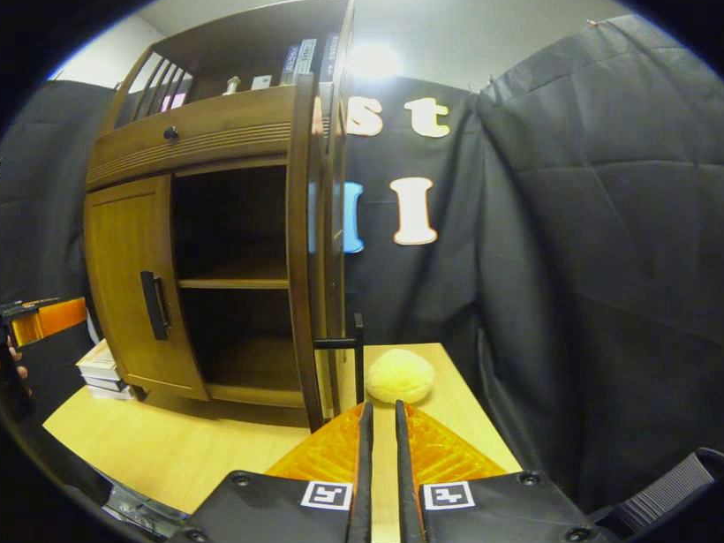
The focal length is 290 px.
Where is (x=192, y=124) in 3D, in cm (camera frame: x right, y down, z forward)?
(-30.2, -29.3, 36.6)

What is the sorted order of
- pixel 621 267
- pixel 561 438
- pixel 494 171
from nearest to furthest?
pixel 621 267
pixel 561 438
pixel 494 171

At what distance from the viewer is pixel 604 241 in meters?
0.51

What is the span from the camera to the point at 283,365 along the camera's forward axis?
0.67 m

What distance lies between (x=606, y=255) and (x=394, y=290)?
0.76 meters

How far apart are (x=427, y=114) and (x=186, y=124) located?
3.334ft

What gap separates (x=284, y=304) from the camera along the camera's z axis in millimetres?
839

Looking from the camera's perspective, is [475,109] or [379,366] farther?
[475,109]

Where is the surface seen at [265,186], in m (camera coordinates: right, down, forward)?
(-0.274, -0.271, 0.735)

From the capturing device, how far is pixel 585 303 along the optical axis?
57.5cm

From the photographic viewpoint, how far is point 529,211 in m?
0.80

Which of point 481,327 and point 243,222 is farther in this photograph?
point 481,327

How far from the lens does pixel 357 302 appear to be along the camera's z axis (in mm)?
1101

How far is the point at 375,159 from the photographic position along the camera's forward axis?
3.433 ft

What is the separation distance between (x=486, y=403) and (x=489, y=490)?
1101 mm

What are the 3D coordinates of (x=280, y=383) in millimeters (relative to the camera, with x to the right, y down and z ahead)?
(-190, 284, 579)

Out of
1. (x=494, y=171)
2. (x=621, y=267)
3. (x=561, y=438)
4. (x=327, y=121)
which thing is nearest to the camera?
(x=327, y=121)

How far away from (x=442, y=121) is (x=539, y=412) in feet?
4.46

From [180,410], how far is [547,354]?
1.10 meters

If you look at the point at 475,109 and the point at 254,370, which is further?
the point at 475,109

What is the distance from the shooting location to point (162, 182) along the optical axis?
15.16 inches

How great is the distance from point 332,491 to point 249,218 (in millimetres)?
798

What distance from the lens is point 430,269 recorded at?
43.82 inches
